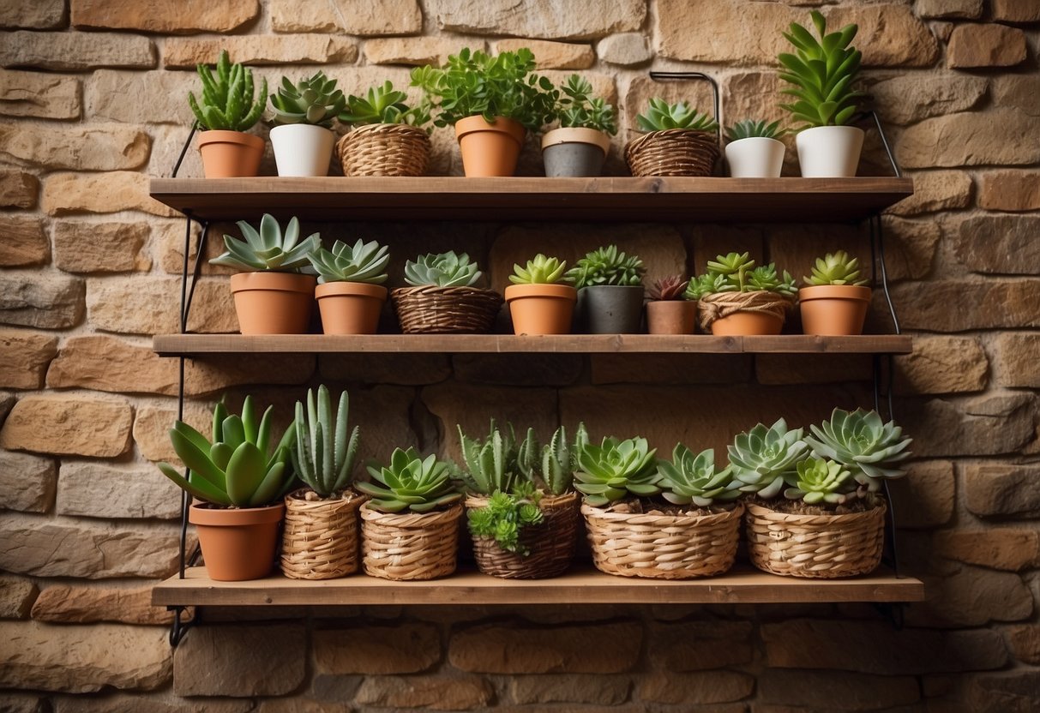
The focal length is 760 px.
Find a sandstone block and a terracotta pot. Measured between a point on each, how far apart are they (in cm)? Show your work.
Sandstone block: pixel (546, 649), depth ≈ 107.1 cm
Terracotta pot: pixel (237, 540), depth ≈ 94.0 cm
Difference in the image plane ≈ 42.8 cm
Depth difference = 107.1 − 94.0 = 13.1 cm
Total distance = √(difference in the image plane² + depth difference²) = √(42.8² + 13.1²) = 44.8 cm
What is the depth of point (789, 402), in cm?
111.2
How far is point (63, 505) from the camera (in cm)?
107.2
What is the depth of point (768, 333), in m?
1.011
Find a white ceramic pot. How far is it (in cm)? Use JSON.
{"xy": [829, 151], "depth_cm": 104.5}
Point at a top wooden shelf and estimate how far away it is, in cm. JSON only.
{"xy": [531, 198], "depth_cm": 102.2}
